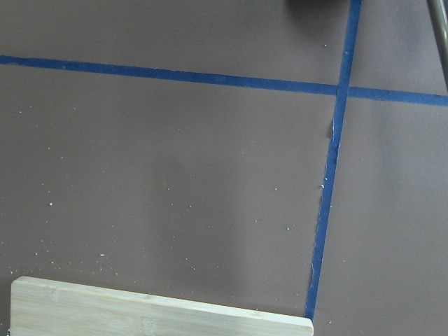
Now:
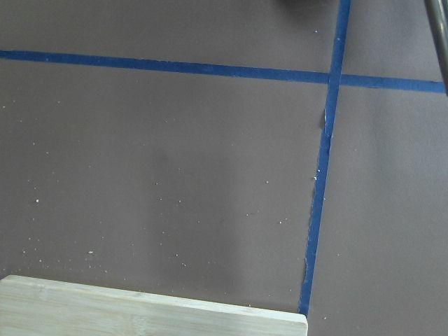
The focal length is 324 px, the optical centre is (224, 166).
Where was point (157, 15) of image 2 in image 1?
[172, 27]
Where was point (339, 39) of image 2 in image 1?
[347, 53]
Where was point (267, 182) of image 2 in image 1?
[275, 189]
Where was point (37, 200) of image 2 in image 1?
[51, 203]
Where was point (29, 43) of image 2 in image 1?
[47, 51]
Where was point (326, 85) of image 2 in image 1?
[334, 97]
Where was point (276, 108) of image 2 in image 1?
[286, 118]
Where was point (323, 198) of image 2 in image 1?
[330, 205]
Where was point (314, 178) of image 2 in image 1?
[321, 186]
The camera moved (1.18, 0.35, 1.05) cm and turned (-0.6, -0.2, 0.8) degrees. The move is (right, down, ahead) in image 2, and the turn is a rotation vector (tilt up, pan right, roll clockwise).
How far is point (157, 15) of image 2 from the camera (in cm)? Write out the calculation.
In image 1: (172, 27)
Lens distortion: small
Without the rotation = (172, 27) rotated by (0.6, 0.2, -0.8) degrees = (171, 24)
Disparity in x = 171 - 157 = 14 px
Pixels from centre = 171 - 224 = -53 px
Depth = (focal length * move right - pixels from centre * move ahead) / disparity = (324 * 1.18 - (-53) * 1.05) / 14 = (382.32 - (-55.65)) / 14 = 437.97 / 14 = 31.3 cm
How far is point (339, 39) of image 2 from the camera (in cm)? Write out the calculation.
In image 1: (347, 53)
Lens distortion: small
Without the rotation = (347, 53) rotated by (0.6, 0.2, -0.8) degrees = (347, 47)
Disparity in x = 347 - 339 = 8 px, too small to triangulate
Depth by eye: about 30.0 cm
